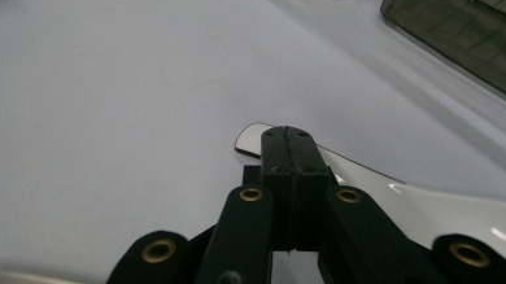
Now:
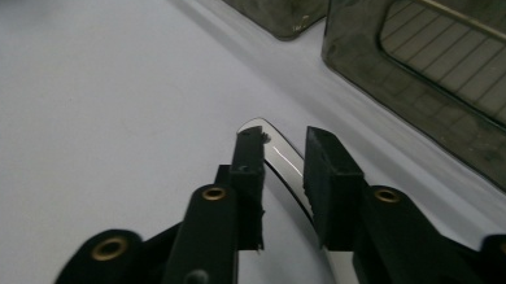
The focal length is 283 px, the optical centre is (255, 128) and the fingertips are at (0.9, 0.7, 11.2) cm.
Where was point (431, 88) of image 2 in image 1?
out of view
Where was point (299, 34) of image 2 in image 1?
out of view
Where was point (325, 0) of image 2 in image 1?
out of view
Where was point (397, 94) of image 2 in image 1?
[472, 48]
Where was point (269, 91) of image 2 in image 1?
[322, 46]
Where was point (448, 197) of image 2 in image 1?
out of view
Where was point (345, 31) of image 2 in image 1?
out of view
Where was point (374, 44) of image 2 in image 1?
out of view
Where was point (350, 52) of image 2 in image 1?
[424, 0]
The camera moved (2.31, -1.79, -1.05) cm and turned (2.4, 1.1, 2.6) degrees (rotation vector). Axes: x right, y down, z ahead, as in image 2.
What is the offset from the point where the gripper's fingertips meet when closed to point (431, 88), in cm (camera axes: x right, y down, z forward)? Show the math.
In image 1: out of view, so can't triangulate
Depth by eye ≈ 11.9 cm
Right of the camera = (x - centre x) * depth / focal length = (431 - 255) * 11.9 / 283 = 7.4 cm
Down from the camera = (y - centre y) * depth / focal length = (88 - 128) * 11.9 / 283 = -1.7 cm
Offset = (right, down, depth) - fingertips = (7.4, -1.7, 11.9) - (0.9, 0.7, 11.2) = (6.5, -2.4, 0.7) cm
Between the fingers? no
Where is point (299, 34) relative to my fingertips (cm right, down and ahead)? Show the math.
In image 1: out of view, so can't triangulate
Depth by eye ≈ 18.7 cm
Right of the camera = (x - centre x) * depth / focal length = (299 - 255) * 18.7 / 283 = 2.9 cm
Down from the camera = (y - centre y) * depth / focal length = (34 - 128) * 18.7 / 283 = -6.2 cm
Offset = (right, down, depth) - fingertips = (2.9, -6.2, 18.7) - (0.9, 0.7, 11.2) = (2.0, -6.9, 7.5) cm
Between the fingers? no
